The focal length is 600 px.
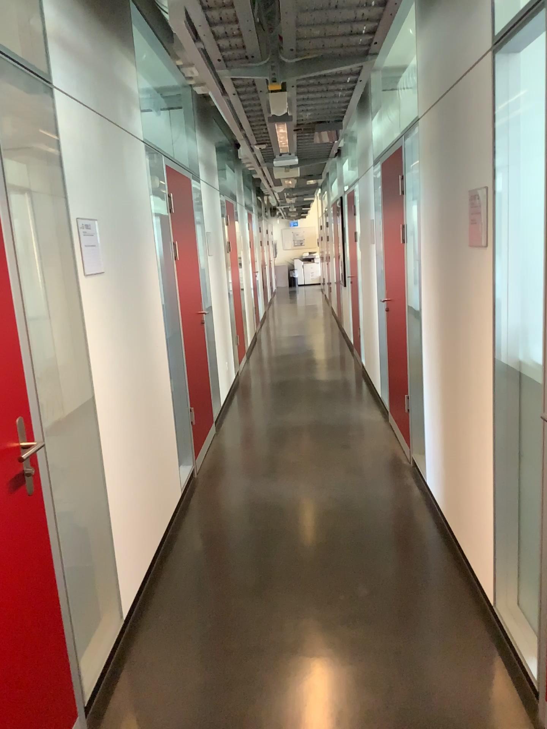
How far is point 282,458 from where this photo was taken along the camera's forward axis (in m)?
4.50

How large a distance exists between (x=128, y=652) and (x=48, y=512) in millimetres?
901

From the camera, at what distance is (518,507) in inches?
87.4

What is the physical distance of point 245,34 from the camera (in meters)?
2.39

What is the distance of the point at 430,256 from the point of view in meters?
3.02

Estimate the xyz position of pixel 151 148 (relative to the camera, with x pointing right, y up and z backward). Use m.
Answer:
(-0.69, 1.18, -3.42)

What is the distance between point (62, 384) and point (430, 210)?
76.1 inches

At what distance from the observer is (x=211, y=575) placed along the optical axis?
2928 mm

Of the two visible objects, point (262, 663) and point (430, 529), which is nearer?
point (262, 663)

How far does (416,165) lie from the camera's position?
325 cm

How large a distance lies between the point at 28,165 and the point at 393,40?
7.35ft

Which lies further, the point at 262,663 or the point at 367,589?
the point at 367,589

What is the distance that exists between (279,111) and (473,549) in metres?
2.41

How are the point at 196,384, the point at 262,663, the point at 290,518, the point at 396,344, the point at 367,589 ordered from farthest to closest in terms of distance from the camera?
the point at 196,384
the point at 396,344
the point at 290,518
the point at 367,589
the point at 262,663

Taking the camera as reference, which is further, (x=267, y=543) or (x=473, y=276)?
(x=267, y=543)

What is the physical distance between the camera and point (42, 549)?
1.79 meters

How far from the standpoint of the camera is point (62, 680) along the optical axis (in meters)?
1.88

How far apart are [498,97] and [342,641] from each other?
2.10 m

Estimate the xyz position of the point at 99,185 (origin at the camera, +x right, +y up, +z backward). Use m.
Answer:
(-0.73, 0.72, -2.54)

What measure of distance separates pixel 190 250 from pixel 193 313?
470 mm

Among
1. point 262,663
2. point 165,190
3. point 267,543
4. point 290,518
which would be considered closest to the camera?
point 262,663

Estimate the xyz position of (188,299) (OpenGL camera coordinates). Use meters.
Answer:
(-0.62, 0.42, -4.41)

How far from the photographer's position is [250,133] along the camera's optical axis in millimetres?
4031
